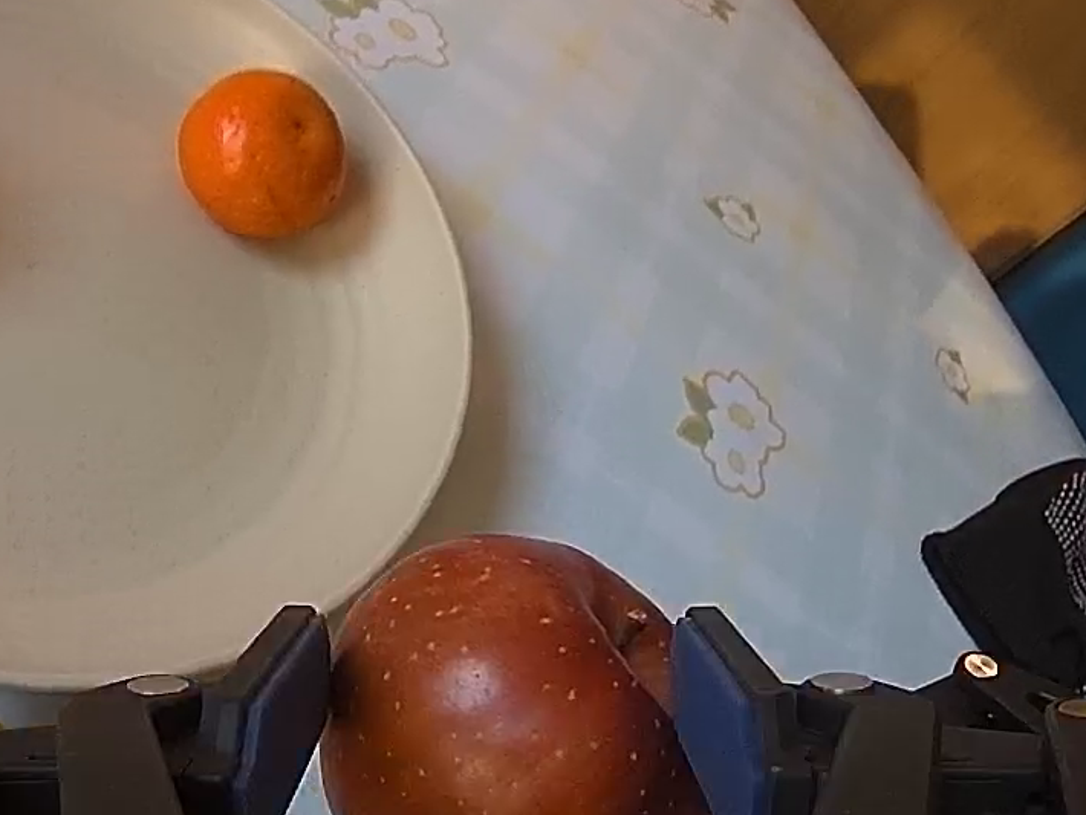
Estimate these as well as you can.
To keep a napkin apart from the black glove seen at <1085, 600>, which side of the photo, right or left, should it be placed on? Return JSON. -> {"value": "left"}
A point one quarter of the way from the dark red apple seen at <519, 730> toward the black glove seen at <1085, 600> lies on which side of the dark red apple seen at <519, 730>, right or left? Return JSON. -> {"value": "right"}
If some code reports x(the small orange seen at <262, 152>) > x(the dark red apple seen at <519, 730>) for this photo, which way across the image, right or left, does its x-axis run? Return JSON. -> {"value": "left"}
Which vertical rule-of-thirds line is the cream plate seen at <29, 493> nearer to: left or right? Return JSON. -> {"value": "left"}
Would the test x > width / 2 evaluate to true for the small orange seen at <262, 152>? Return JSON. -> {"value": "no"}
